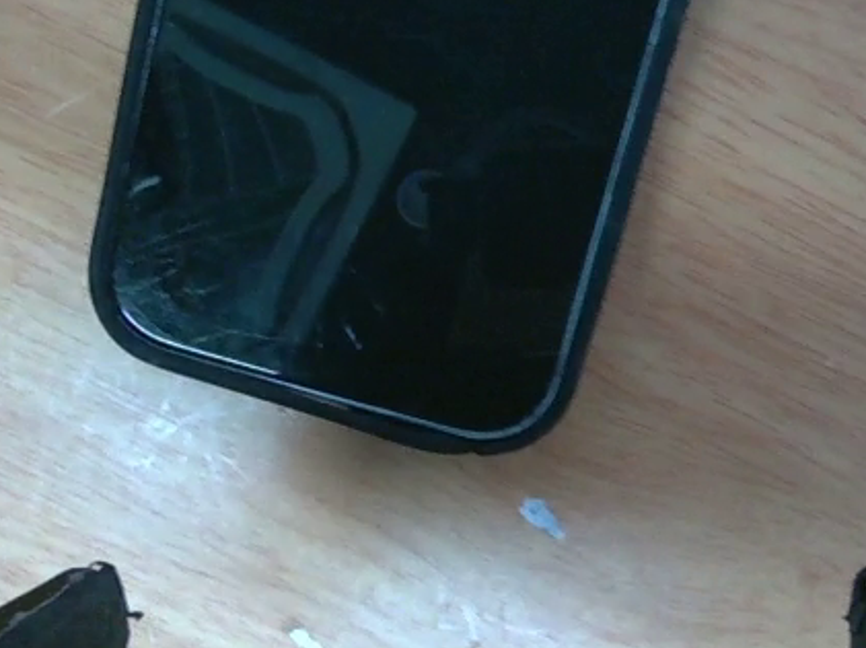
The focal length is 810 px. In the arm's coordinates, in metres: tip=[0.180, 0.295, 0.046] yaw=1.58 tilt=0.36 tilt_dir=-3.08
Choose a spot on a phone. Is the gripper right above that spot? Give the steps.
Phone: pixel (406, 108)
Where the gripper would land: (491, 508)
Offset right in the image: about -0.012 m
Offset up in the image: about 0.063 m
Image right, in the arm's axes = (cos(yaw), sin(yaw)) = (cos(1.58), sin(1.58)) = (-0.009, 1.000)
Image up, in the arm's axes = (-sin(yaw), cos(yaw)) = (-1.000, -0.009)
Move = offset right * image right + offset up * image up = -0.012 * (-0.009, 1.000) + 0.063 * (-1.000, -0.009) = (-0.063, -0.013) m
New position = tip + move = (0.180, 0.295) + (-0.063, -0.013) = (0.117, 0.282) m
Length of the move = sqrt((-0.063)^2 + (-0.013)^2) = 0.064 m
Lined up (within 0.02 m)? 0.064 >= 0.02, so no
